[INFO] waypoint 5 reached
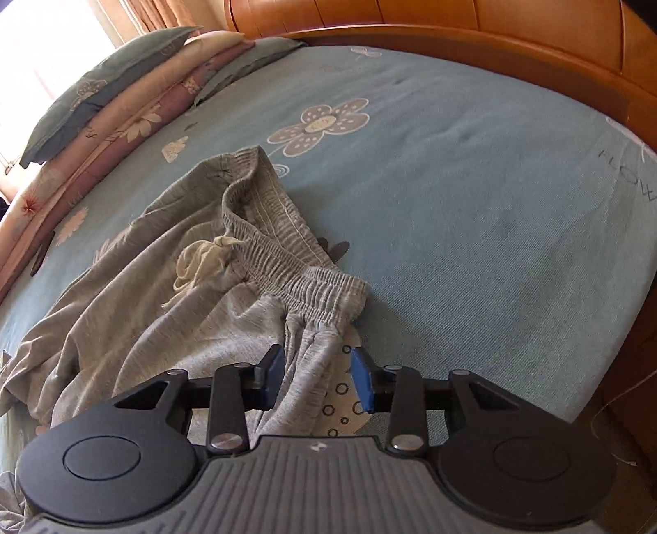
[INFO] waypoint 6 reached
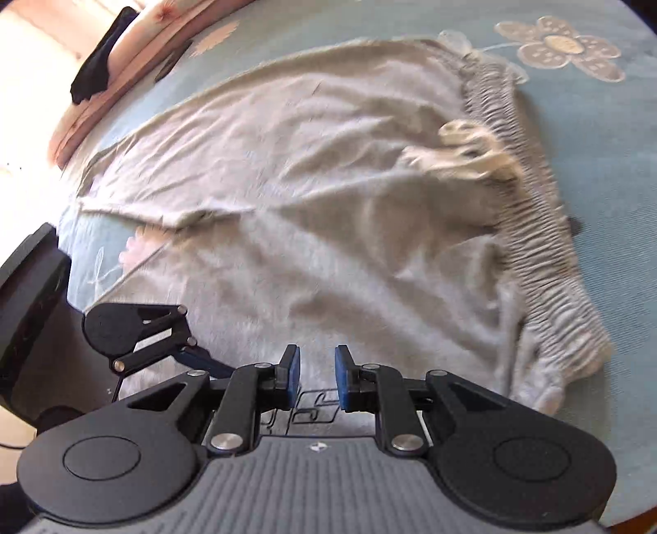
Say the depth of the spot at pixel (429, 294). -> Roughly 18.0 centimeters.
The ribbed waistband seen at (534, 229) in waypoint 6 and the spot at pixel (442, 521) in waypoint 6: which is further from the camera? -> The more distant is the ribbed waistband seen at (534, 229) in waypoint 6.
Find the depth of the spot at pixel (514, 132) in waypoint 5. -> 26.0 centimeters from the camera.
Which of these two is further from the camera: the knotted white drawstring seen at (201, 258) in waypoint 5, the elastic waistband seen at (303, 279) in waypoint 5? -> The knotted white drawstring is further away.
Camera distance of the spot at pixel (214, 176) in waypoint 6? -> 32.4 centimeters.
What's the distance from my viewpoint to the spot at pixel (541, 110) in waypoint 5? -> It's 26.9 centimeters away.
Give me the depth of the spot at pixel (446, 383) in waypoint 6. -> The camera is 8.2 centimeters from the spot at pixel (446, 383) in waypoint 6.
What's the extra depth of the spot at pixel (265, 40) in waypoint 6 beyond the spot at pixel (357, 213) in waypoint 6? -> 19.5 centimeters, approximately.
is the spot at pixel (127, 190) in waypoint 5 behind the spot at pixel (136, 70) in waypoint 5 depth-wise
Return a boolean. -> False
